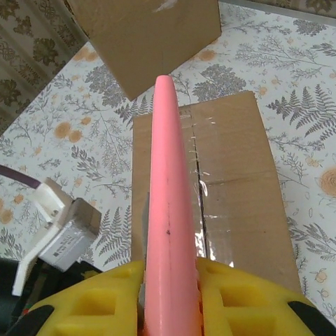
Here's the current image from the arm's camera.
[INFO] the surface at column 325, row 233 depth estimate: 35.7 centimetres.
[INFO] the pink cutter near column 167, row 189 or the taped box near column 242, row 161 in front: The pink cutter.
[INFO] camera depth of the surface at column 273, row 217: 22.5 centimetres.
[INFO] camera range to the surface at column 196, row 70: 53.5 centimetres.
